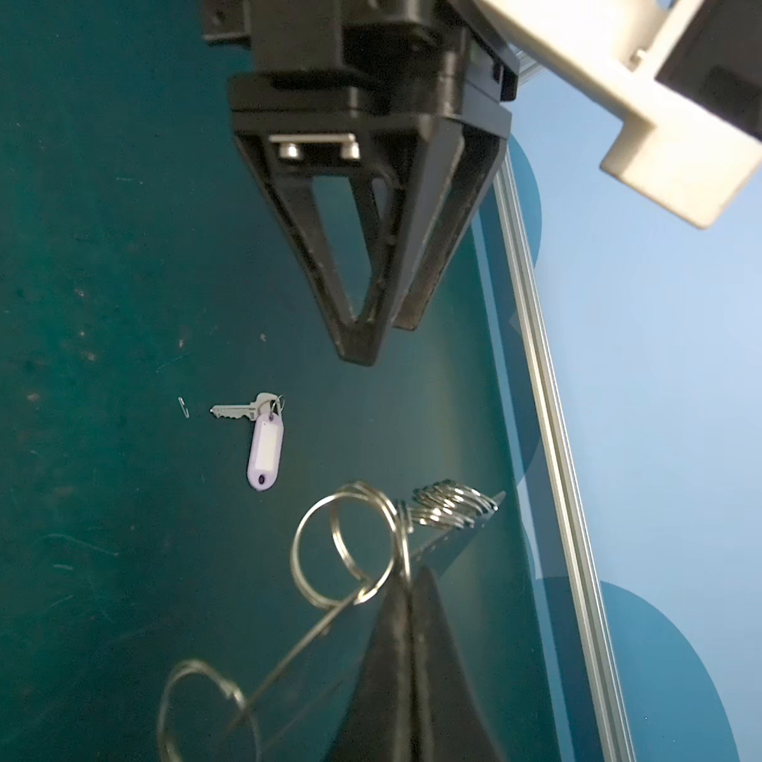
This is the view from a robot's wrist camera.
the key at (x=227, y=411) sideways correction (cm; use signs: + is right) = -11.1
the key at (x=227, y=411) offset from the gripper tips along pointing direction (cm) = 17.1
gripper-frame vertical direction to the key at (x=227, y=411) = down
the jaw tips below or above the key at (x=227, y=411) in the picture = below
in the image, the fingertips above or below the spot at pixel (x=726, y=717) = above
